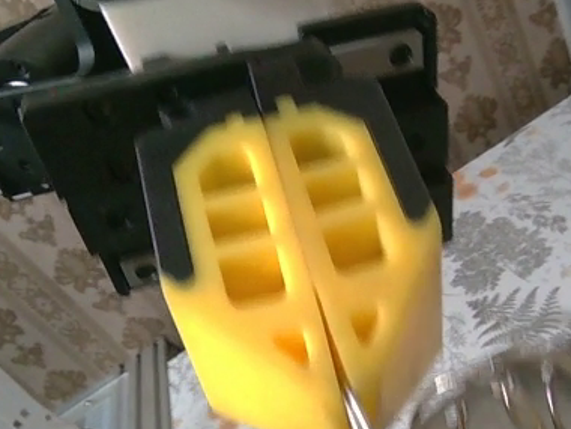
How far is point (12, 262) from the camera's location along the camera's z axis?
774 mm

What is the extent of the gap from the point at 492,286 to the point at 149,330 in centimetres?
49.9

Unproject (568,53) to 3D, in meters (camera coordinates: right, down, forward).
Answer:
(0.395, -0.224, 0.813)

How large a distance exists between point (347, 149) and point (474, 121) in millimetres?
767

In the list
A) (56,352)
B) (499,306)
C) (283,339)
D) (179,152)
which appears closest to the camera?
(283,339)

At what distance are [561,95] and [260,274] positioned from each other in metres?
0.855

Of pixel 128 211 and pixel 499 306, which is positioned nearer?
pixel 128 211

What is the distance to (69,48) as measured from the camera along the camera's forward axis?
0.759ft

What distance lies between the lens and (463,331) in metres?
0.557

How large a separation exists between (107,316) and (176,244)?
0.774 m

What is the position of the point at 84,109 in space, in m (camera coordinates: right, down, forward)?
(-0.044, -0.023, 0.135)

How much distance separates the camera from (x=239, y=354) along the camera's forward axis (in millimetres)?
95

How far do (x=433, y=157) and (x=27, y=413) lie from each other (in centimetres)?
43.9

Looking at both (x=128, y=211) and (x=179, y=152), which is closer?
(x=179, y=152)

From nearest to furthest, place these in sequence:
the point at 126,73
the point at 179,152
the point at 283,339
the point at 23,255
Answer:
the point at 283,339
the point at 179,152
the point at 126,73
the point at 23,255

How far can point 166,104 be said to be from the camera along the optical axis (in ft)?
0.448

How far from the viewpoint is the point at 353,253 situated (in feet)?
0.349

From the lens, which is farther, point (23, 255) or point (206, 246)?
point (23, 255)

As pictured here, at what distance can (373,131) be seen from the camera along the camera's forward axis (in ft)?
0.386

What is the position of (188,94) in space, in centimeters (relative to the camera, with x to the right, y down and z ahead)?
(-2.2, -2.7, 13.7)

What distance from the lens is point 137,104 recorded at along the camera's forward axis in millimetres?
137

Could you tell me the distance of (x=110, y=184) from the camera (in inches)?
5.77

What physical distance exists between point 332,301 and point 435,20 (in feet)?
0.297
